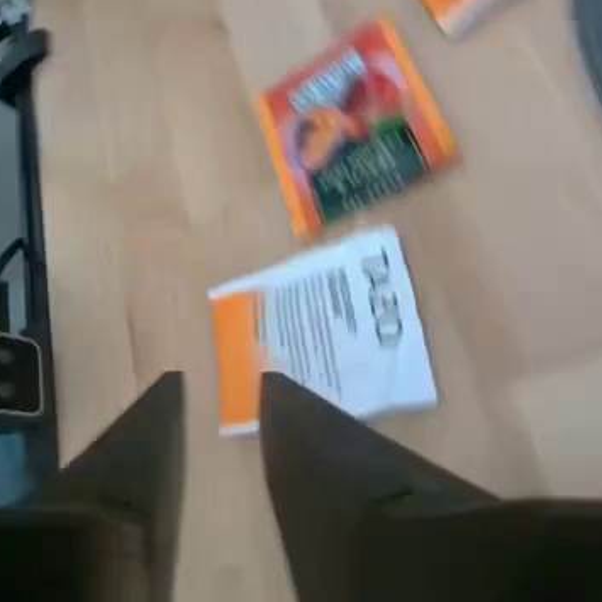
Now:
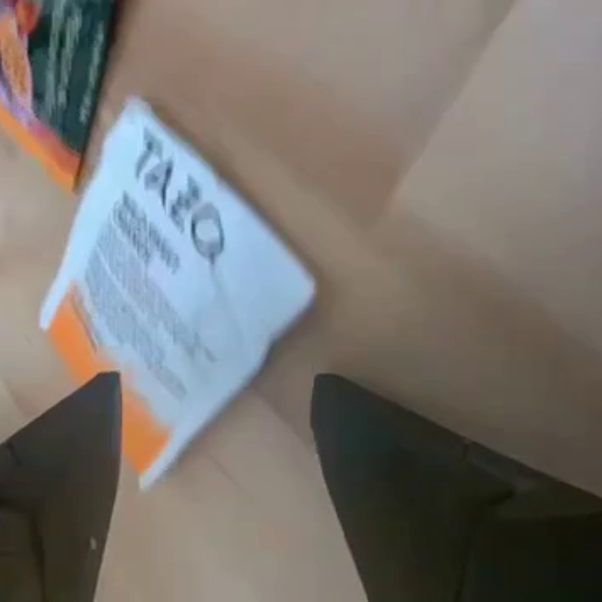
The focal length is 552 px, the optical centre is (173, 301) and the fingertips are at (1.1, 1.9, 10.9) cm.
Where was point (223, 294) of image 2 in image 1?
[376, 367]
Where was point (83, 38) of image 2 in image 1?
[388, 173]
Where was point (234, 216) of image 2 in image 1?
[413, 336]
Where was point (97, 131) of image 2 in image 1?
[347, 221]
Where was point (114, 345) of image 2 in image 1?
[275, 343]
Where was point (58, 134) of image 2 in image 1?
[316, 200]
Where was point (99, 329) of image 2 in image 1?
[267, 328]
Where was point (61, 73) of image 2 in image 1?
[351, 175]
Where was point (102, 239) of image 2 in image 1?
[309, 282]
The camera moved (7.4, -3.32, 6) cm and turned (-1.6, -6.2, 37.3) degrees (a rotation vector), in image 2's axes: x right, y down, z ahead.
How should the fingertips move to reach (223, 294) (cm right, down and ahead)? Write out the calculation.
In image 1: (376, 367)
Lens distortion: small
With the camera's turn undone = (376, 367) rotated by (1.6, 6.2, -37.3) degrees = (436, 193)
Disparity in x = 436 - 223 = 213 px
Pixels from centre = 436 - 173 = 263 px
Depth = (focal length × move right - pixels from centre × move ahead) / disparity = (552 × 7.4 - 263 × 6) / 213 = (4084.8 - 1578) / 213 = 2506.8 / 213 = 11.8 cm
Right of the camera = (x - centre x) × depth / focal length = (223 - 173) × 11.8 / 552 = 1.1 cm
Down from the camera = (y - centre y) × depth / focal length = (294 - 301) × 11.8 / 552 = -0.1 cm
From the fingertips = (right, down, depth) - fingertips = (1.1, -0.1, 11.8) - (1.1, 1.9, 10.9) = (0.0, -2.0, 0.9) cm
Between the fingers? maybe
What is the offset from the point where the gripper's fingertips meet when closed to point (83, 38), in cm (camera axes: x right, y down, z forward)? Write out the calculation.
In image 1: (388, 173)
Lens distortion: small
With the camera's turn undone = (388, 173) rotated by (1.6, 6.2, -37.3) degrees = (323, 23)
Disparity in x = 323 - 83 = 240 px
Pixels from centre = 323 - 173 = 150 px
Depth = (focal length × move right - pixels from centre × move ahead) / disparity = (552 × 7.4 - 150 × 6) / 240 = (4084.8 - 900) / 240 = 3184.8 / 240 = 13.3 cm
Right of the camera = (x - centre x) × depth / focal length = (83 - 173) × 13.3 / 552 = -2.2 cm
Down from the camera = (y - centre y) × depth / focal length = (38 - 301) × 13.3 / 552 = -6.3 cm
From the fingertips = (right, down, depth) - fingertips = (-2.2, -6.3, 13.3) - (1.1, 1.9, 10.9) = (-3.3, -8.2, 2.4) cm
Between the fingers? no
